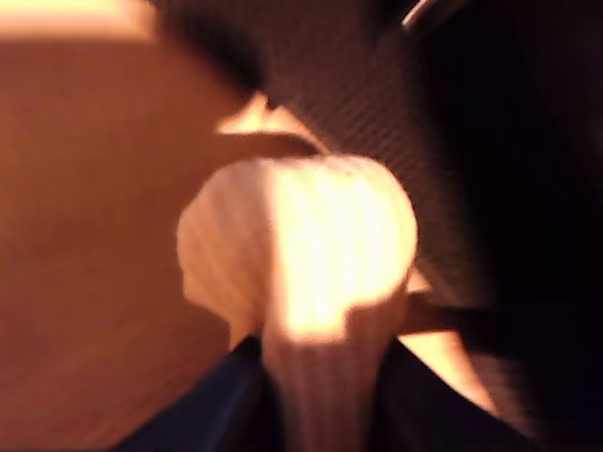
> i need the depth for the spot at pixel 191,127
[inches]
Looks like 7.3in.
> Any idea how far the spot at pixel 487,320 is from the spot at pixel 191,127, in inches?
Around 4.4in, point to point.
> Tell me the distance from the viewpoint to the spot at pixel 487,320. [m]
Somewhere near 0.198m.
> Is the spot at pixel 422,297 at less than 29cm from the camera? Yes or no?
Yes.
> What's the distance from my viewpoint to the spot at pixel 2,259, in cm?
Estimated at 16.9cm.
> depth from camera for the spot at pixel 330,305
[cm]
Depth: 10.3cm.
